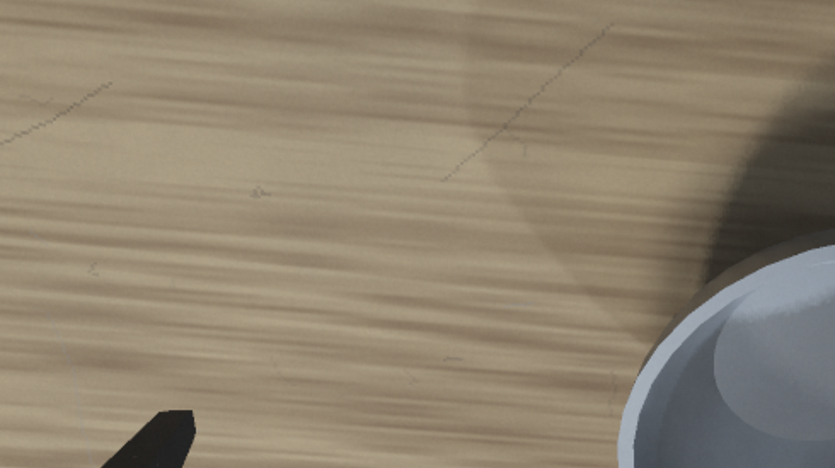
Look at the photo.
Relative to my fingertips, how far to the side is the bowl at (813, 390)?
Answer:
Approximately 2.3 in right.
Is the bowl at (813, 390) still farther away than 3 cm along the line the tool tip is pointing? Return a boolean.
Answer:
True
